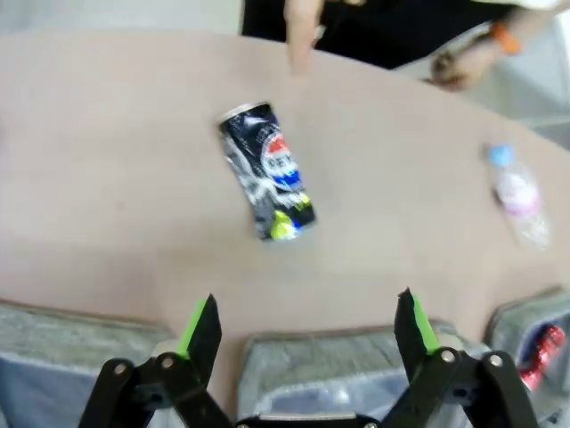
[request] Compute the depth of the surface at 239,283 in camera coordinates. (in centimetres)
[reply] 29.7
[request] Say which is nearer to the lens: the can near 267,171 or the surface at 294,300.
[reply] can near 267,171
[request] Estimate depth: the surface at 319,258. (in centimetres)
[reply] 31.7
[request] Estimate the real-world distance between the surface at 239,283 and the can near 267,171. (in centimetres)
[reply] 11.0
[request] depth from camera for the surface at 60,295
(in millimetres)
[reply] 250
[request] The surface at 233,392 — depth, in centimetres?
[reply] 30.3
